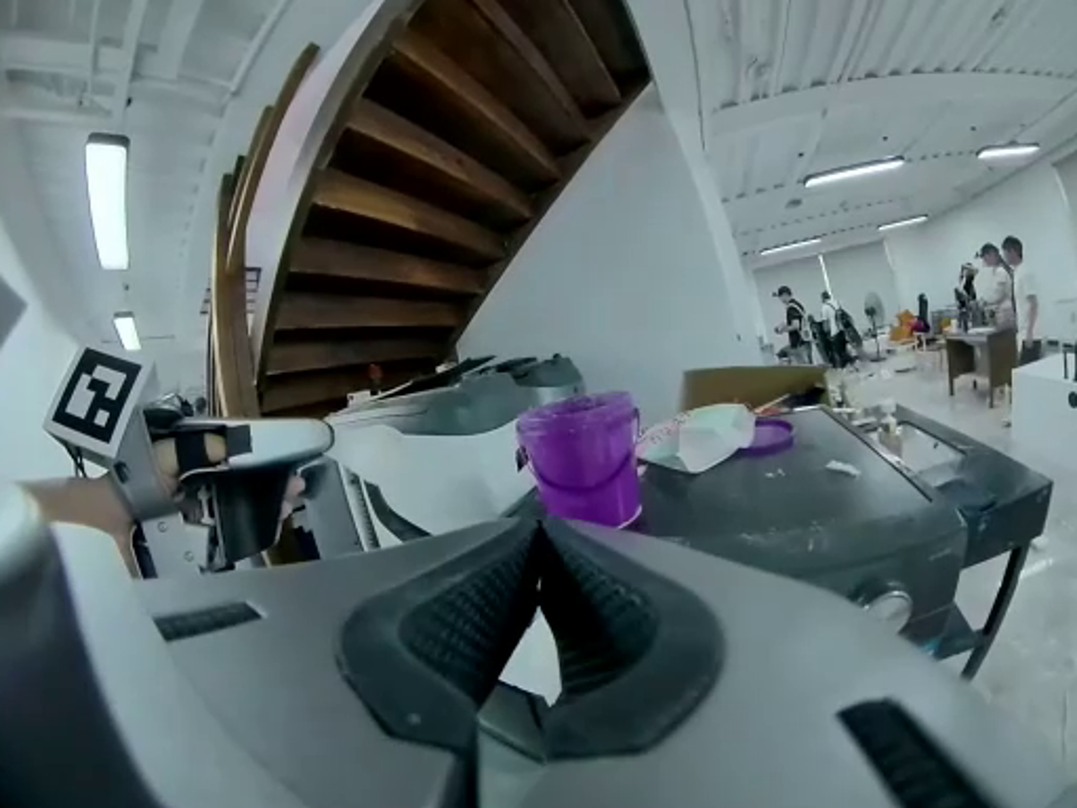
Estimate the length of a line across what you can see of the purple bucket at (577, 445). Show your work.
Actual size ≈ 14.0 cm
Edges: (529, 461), (636, 459)
Apparent size = √((636 - 529)² + (461 - 459)²) = 107 px
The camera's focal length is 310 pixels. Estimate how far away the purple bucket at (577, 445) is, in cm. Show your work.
Depth = focal length · actual size / apparent size = 310 · 14.0 / 107 = 40.6 cm
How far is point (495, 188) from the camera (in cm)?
143.2
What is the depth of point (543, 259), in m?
1.803
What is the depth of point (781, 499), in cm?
32.6
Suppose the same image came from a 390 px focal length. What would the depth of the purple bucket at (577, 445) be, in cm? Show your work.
Depth = focal length · actual size / apparent size = 390 · 14.0 / 107 = 51.0 cm
